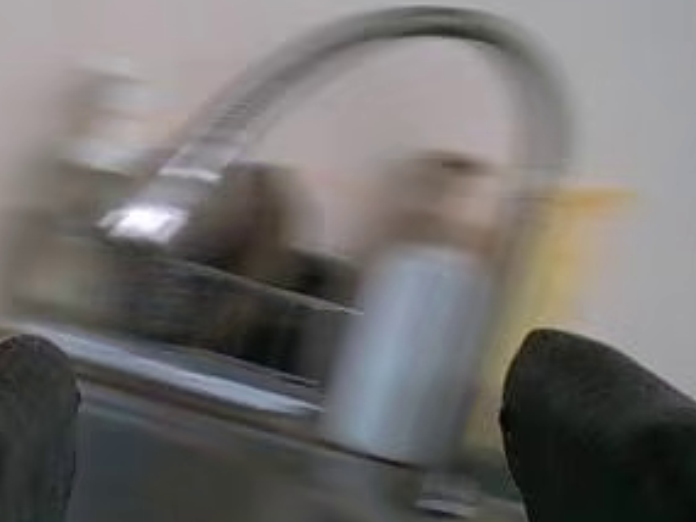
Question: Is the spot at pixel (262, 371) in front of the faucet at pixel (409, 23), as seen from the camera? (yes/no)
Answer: no

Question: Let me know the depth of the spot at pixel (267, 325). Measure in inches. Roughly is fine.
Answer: About 22 in from the camera.

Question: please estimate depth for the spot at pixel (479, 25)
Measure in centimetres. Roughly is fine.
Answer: Roughly 49 cm from the viewpoint.

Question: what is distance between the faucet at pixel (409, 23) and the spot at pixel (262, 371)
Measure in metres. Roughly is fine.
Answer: The distance is about 0.21 m.

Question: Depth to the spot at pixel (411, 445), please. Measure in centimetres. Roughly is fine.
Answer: The camera is 58 cm from the spot at pixel (411, 445).

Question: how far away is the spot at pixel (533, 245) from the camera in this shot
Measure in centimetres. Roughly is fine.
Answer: 58 cm or so.

